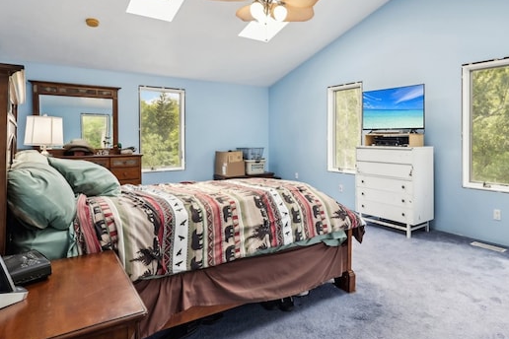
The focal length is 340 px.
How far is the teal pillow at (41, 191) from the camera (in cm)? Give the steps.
Edge pixels: (6, 196), (75, 197)
Real size ~ 29.6 cm
Size in the image = sqrt((75 - 6)**2 + (197 - 196)**2) = 69 px
Distance from the camera = focal length * real size / size in the image = 340 * 29.6 / 69 = 145.9 cm
